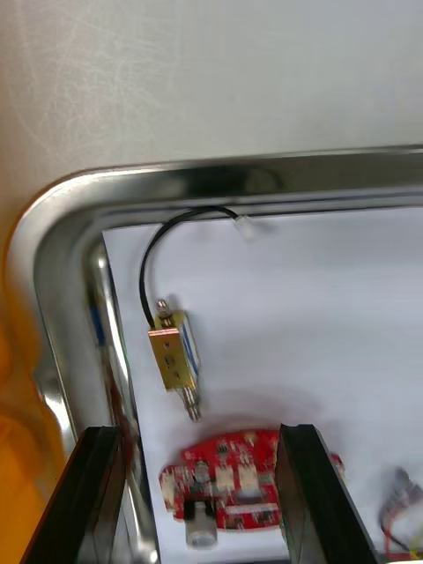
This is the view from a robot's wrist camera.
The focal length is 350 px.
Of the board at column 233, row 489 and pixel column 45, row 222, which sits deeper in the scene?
the board at column 233, row 489
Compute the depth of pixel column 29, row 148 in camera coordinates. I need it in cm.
12.9 centimeters
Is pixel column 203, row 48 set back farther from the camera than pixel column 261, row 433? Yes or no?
no
